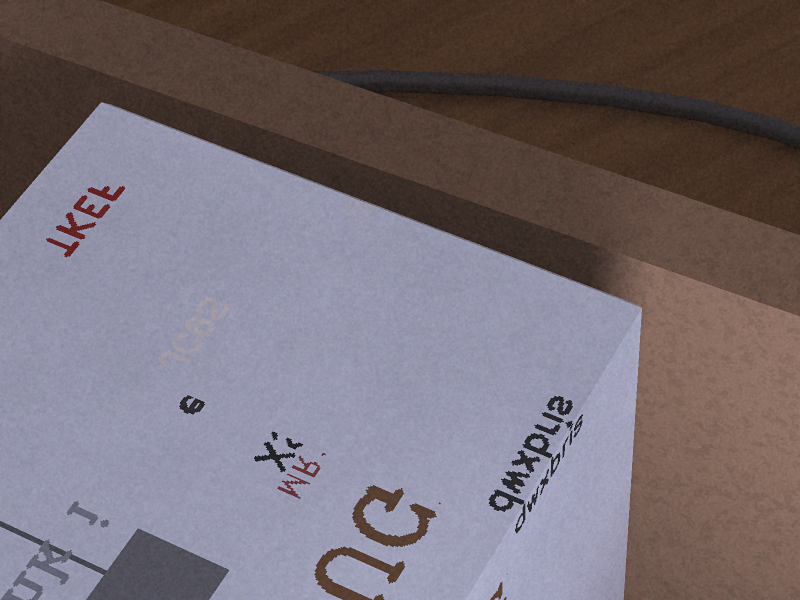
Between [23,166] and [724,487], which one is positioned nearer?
[724,487]

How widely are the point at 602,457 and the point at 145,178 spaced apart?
0.059 m

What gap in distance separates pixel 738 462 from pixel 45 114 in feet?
0.337

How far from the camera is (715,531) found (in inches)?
11.04

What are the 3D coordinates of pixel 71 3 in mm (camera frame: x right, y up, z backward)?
(-44, 40, -291)

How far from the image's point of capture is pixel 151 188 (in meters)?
0.241

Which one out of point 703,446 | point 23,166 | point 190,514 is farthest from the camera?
point 23,166

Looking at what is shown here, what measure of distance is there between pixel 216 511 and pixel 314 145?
0.070 m

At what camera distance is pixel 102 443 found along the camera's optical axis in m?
0.219

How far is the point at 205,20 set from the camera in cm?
56.1

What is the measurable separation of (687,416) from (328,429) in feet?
0.215

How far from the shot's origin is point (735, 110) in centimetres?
52.4

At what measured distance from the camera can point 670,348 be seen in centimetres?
26.2

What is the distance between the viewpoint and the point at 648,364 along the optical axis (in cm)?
26.6

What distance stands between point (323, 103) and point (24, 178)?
52mm

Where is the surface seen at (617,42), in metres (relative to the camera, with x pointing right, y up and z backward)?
(0.055, 0.065, -0.551)

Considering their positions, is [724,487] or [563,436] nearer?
[563,436]

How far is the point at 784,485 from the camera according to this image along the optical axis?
0.268 m

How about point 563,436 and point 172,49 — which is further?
point 172,49

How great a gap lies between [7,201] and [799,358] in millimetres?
119

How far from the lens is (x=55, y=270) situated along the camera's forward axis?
23.4cm

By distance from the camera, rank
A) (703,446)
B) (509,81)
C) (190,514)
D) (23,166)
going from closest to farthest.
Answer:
(190,514), (703,446), (23,166), (509,81)

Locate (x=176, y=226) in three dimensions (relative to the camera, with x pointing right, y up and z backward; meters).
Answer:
(-0.024, 0.008, -0.237)
